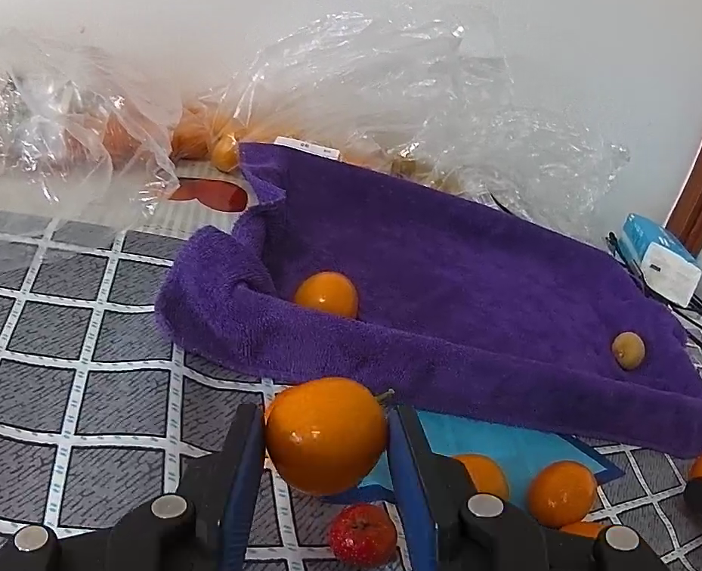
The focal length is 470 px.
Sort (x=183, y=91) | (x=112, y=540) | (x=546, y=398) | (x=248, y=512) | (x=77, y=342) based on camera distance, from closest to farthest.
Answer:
(x=112, y=540) < (x=248, y=512) < (x=77, y=342) < (x=546, y=398) < (x=183, y=91)

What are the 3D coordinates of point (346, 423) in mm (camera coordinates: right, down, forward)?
(-1, 33, 107)

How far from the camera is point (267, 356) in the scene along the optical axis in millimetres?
198

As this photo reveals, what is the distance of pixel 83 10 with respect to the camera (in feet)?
1.14

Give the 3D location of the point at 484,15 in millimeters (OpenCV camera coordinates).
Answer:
(124, -245, 359)

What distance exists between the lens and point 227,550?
0.226ft

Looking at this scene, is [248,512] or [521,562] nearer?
[521,562]

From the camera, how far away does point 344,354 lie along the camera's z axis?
19.8cm

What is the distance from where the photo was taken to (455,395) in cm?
21.3

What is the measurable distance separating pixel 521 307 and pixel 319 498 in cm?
22.4

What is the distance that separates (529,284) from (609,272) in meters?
0.10

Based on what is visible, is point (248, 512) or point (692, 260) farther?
point (692, 260)

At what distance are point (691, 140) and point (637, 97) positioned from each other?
16.0cm

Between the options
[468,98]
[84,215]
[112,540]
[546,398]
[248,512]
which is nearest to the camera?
[112,540]

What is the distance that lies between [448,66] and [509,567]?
466 millimetres

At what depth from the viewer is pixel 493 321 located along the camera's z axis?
29.7 cm

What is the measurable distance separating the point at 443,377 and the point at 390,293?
89 millimetres

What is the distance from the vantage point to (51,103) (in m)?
0.26

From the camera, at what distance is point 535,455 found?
0.21 meters

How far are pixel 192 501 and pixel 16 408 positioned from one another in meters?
0.12

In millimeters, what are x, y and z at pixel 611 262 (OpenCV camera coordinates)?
(251, -23, 398)

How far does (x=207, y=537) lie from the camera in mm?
68
